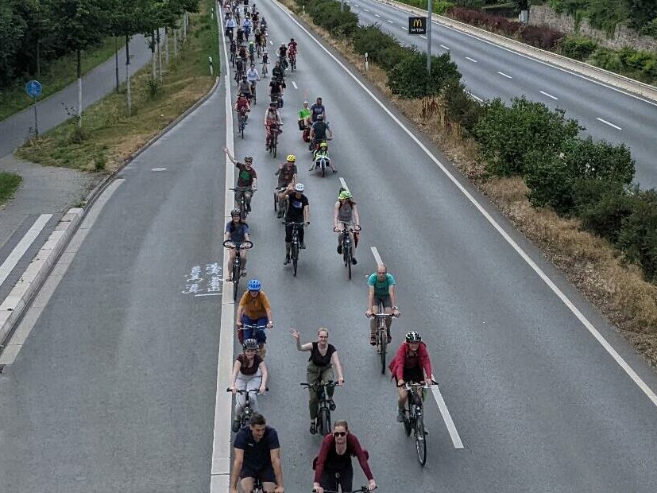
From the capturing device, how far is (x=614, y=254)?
17965 millimetres

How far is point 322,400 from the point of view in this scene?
11.6 m

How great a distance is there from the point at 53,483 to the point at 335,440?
3.73 m

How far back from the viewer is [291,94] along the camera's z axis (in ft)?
137

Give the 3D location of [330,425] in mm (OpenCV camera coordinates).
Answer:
(30, 2279, 11766)

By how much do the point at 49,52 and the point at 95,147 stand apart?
26681mm

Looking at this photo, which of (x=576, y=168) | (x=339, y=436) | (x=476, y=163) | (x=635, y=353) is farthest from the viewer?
(x=476, y=163)

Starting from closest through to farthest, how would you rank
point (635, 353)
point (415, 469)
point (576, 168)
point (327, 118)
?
point (415, 469)
point (635, 353)
point (576, 168)
point (327, 118)

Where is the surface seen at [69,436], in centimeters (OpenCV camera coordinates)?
(-331, 242, 1179)

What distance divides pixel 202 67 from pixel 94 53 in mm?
16797

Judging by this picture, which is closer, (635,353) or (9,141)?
(635,353)

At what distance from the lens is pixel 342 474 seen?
30.8 feet

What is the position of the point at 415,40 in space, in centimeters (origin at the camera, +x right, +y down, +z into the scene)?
(568, -1346, 6032)

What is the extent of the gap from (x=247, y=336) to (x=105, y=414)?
2.32 m

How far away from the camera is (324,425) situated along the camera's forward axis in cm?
1161

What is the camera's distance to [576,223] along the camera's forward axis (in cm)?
2006

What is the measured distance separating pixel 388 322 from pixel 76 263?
7.86 metres

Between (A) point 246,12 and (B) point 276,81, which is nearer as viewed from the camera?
(B) point 276,81

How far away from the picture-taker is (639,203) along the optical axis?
17.9m

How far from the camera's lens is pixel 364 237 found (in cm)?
2026

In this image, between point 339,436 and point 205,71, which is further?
point 205,71

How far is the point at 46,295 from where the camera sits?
1705cm

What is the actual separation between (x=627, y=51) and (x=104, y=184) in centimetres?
3369
